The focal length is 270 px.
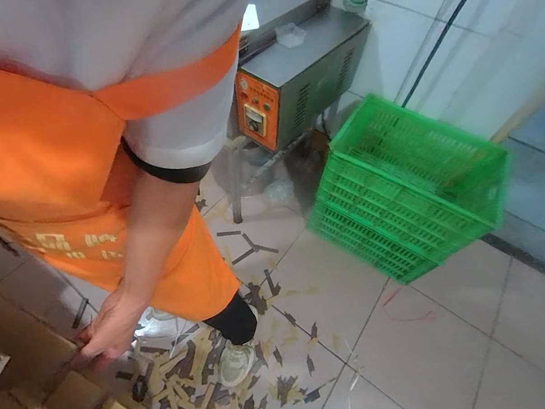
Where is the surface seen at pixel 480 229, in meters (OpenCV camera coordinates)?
(0.568, 0.067, 0.739)

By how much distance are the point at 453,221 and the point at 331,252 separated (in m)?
0.526

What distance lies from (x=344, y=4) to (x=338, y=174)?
52.1 centimetres

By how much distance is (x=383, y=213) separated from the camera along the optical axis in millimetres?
910

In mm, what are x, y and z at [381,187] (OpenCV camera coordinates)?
(332, -52, 824)

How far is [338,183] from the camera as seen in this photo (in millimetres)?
893

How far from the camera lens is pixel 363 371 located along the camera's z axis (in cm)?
95.1

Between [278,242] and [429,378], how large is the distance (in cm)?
75.4

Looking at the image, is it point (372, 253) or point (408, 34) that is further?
point (372, 253)

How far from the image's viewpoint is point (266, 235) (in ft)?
3.981

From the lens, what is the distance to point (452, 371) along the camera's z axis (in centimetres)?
104.1

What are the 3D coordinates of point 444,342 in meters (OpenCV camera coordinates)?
(0.681, 0.547, 1.070)

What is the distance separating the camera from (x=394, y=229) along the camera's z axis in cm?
93.2

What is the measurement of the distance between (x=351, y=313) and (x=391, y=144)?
0.684 m

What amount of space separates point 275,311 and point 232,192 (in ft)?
1.628

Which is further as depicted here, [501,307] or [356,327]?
[501,307]

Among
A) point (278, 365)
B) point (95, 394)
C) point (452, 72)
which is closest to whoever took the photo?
point (95, 394)

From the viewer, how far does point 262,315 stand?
40.51 inches

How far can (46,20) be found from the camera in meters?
0.136

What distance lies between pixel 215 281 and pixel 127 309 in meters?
0.267

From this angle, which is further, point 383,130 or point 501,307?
point 501,307

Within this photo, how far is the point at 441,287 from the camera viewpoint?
112.4 cm

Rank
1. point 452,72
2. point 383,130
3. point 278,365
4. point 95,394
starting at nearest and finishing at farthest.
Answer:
point 95,394
point 452,72
point 278,365
point 383,130
